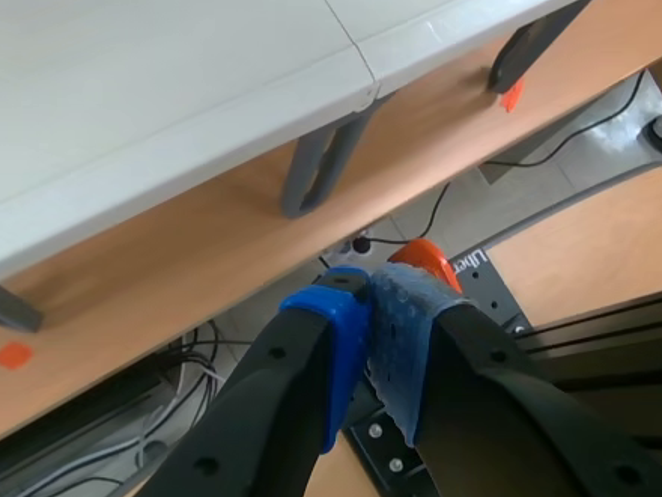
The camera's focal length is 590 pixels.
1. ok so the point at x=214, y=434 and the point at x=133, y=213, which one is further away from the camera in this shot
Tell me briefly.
The point at x=133, y=213 is the more distant one.
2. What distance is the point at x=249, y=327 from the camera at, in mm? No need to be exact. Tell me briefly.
I'd estimate 1102 millimetres.
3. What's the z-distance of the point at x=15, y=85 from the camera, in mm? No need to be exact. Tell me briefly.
It's about 271 millimetres away.
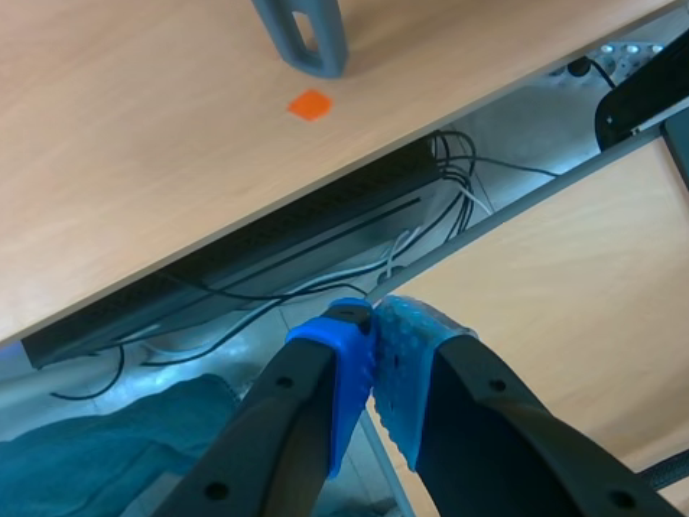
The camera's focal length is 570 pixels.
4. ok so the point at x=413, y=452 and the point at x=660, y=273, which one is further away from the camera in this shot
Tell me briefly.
The point at x=660, y=273 is the more distant one.
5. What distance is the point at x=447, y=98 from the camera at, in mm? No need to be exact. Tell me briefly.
I'd estimate 387 millimetres.
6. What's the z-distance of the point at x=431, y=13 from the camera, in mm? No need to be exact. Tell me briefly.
It's about 388 millimetres away.
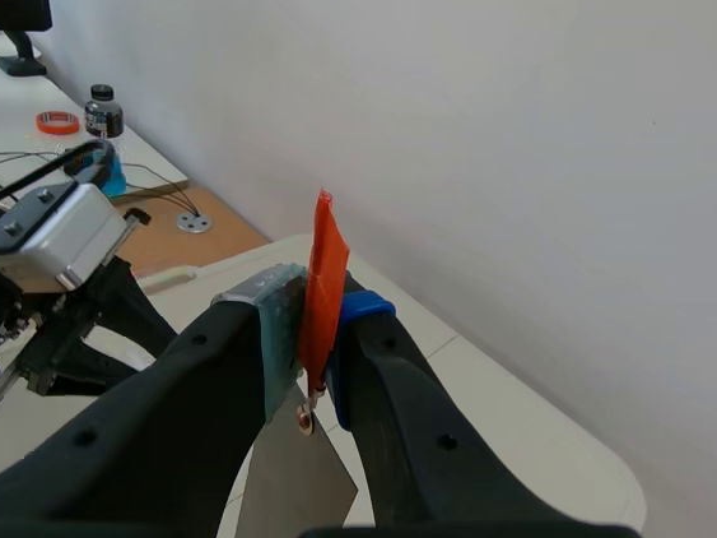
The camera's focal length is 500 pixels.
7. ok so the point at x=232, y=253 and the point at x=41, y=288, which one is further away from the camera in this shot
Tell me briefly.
The point at x=232, y=253 is the more distant one.
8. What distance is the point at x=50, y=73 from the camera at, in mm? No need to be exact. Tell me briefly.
I'd estimate 1551 millimetres.
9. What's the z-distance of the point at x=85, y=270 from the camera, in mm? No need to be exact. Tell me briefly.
It's about 204 millimetres away.
